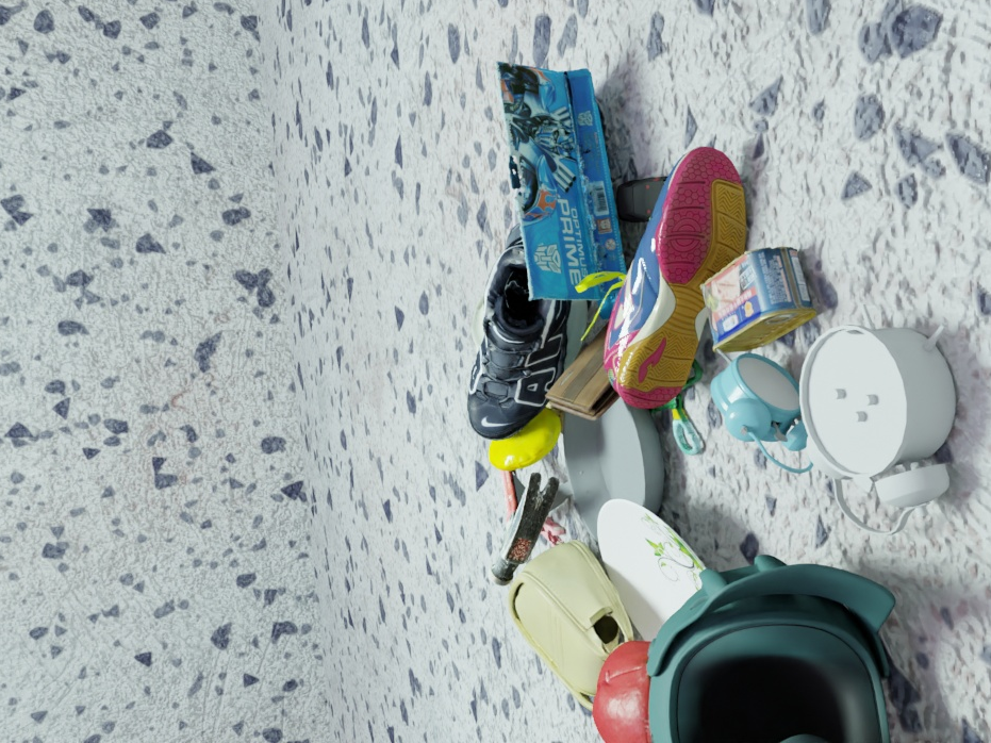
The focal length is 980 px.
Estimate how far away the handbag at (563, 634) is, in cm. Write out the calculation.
Edges: (515, 571), (596, 692)
Actual span across the line of sight ≈ 16.4 cm
Apparent span = √((596 − 515)² + (692 − 571)²) = 146 px
Depth = focal length × actual span / apparent span = 980 × 16.4 / 146 = 110.1 cm
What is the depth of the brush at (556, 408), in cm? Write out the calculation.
Edges: (567, 368), (558, 433)
Actual span across the line of sight ≈ 7.8 cm
Apparent span = √((567 − 558)² + (433 − 368)²) = 66 px
Depth = focal length × actual span / apparent span = 980 × 7.8 / 66 = 115.8 cm
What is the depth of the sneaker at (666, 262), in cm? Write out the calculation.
Edges: (729, 158), (624, 400)
Actual span across the line of sight ≈ 23.6 cm
Apparent span = √((729 − 624)² + (400 − 158)²) = 264 px
Depth = focal length × actual span / apparent span = 980 × 23.6 / 264 = 87.6 cm
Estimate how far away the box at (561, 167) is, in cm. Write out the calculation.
Edges: (543, 70), (579, 299)
Actual span across the line of sight ≈ 23.1 cm
Apparent span = √((579 − 543)² + (299 − 70)²) = 232 px
Depth = focal length × actual span / apparent span = 980 × 23.1 / 232 = 97.6 cm
